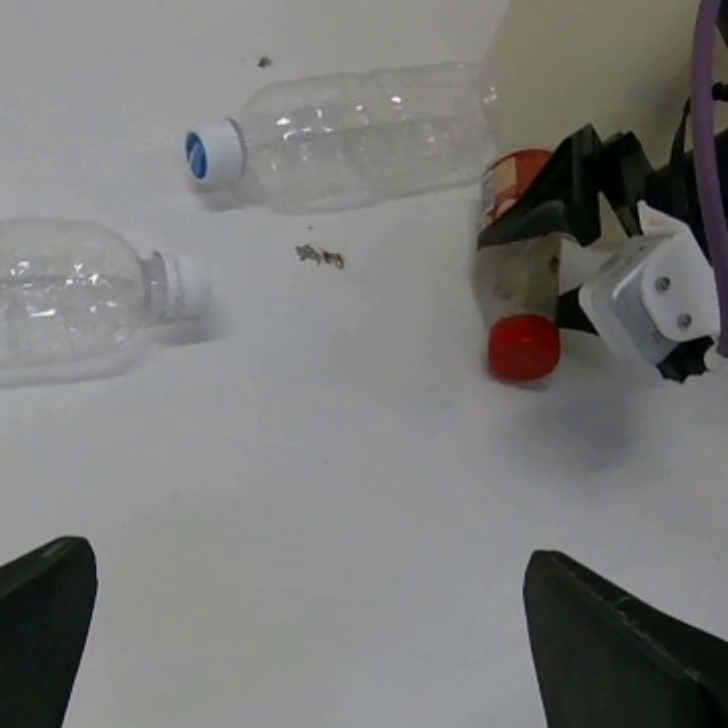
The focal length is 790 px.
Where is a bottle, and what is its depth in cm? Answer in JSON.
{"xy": [334, 143], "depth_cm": 49.0}
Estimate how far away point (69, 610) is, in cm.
13.8
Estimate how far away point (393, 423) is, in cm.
42.6
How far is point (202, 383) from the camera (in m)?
0.40
